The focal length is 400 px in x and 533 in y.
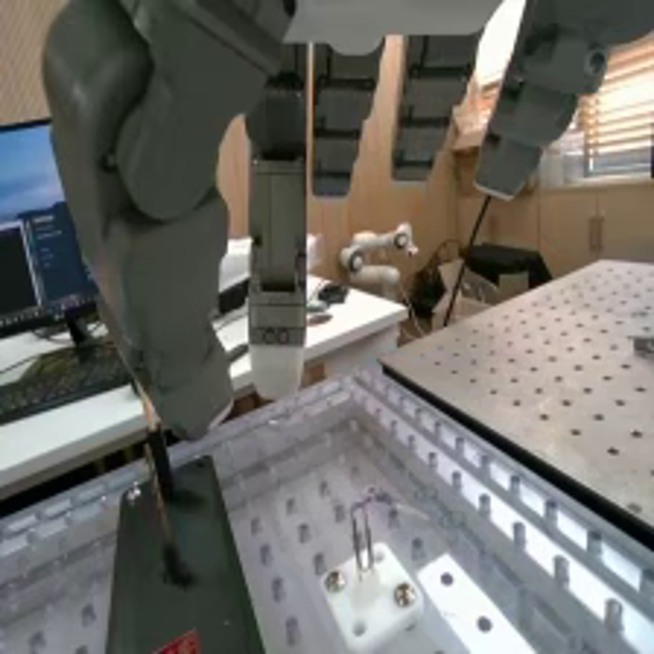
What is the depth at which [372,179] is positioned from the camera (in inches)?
110.32

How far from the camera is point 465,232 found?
3.107 metres

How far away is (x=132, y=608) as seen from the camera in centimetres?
20.4

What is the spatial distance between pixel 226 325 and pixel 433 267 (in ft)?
7.954

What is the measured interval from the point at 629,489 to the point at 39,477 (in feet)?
2.189

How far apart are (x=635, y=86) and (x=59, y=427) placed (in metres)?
2.679

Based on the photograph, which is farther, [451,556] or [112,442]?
[112,442]

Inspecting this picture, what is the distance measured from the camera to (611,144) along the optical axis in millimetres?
2183

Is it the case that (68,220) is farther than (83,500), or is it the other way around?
(68,220)

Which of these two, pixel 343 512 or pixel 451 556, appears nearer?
pixel 451 556

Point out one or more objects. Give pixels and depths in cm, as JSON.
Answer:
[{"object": "black plate", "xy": [211, 585], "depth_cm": 20.9}]

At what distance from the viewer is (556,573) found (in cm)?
18.8

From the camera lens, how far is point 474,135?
2.905 m

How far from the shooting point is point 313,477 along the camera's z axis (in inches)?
11.14

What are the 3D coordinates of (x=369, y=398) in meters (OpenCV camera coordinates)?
(0.034, 0.050, 0.362)

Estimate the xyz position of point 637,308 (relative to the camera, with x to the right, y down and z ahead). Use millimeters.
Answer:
(323, -14, 417)

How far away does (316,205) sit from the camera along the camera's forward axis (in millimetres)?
2566

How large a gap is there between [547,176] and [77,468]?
2.693 metres
